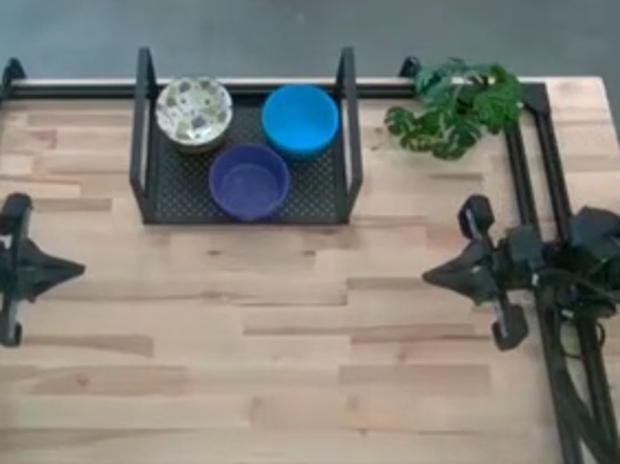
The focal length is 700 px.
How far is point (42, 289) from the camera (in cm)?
87.8
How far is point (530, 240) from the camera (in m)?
0.799
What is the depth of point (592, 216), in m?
0.791
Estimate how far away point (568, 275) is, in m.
0.850
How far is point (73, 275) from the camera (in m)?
0.865
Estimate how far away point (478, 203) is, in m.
0.882
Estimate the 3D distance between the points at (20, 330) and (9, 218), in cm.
14.0
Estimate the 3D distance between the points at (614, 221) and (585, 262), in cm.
5.7
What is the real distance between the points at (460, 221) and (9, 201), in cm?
58.5
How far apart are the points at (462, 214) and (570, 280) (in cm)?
15.2
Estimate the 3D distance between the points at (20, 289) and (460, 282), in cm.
52.9
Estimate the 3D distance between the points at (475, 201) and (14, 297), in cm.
58.4
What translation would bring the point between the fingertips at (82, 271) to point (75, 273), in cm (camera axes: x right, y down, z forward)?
-0.7, 0.2, -0.7
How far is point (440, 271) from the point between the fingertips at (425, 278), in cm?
2.0
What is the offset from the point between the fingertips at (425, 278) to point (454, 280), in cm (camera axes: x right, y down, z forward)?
3.1, 0.1, -1.3
